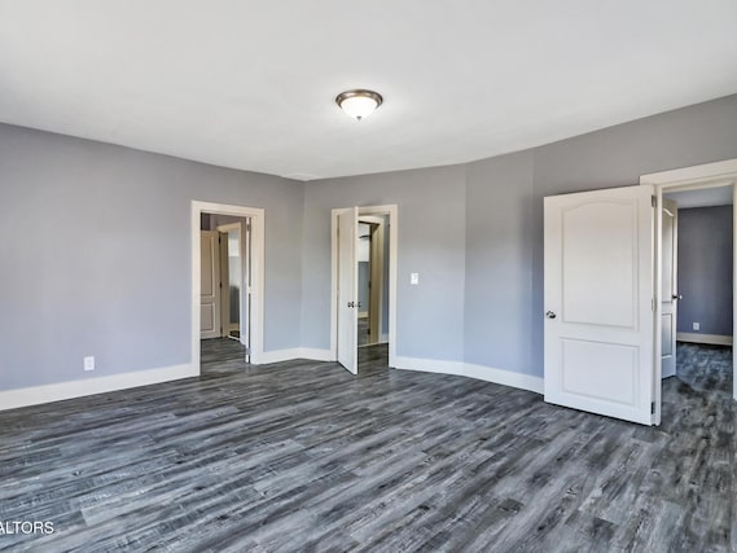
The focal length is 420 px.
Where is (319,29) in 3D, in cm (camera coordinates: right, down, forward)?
(-27, -133, 222)

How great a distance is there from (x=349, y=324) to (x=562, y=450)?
2922 millimetres

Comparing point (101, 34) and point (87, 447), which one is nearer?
point (101, 34)

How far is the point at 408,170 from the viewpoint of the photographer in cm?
534

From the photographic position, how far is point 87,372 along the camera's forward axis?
4068mm

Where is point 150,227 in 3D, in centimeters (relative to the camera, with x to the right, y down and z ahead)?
(-241, -54, 449)

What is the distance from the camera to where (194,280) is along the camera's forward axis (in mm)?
4849

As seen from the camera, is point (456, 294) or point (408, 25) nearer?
point (408, 25)

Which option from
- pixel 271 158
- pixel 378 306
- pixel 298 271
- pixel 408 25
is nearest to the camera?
pixel 408 25

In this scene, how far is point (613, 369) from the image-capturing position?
12.1 feet

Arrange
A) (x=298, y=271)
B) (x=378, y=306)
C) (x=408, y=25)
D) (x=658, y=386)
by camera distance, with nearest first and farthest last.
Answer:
1. (x=408, y=25)
2. (x=658, y=386)
3. (x=298, y=271)
4. (x=378, y=306)

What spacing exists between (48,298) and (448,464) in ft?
12.7

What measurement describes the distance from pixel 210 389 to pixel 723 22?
485cm

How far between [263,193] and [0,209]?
2761 mm

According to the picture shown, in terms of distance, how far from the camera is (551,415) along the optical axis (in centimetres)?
379

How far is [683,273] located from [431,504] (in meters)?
8.14

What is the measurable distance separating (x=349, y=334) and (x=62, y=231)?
3.29 meters

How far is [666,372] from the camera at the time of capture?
5.25m

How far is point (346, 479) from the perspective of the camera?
2569 mm

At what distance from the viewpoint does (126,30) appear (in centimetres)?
219

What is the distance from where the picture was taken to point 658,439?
329 centimetres

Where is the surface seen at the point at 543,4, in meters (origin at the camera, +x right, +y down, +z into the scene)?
(0.84, -1.31, 2.05)

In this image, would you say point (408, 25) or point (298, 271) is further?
point (298, 271)
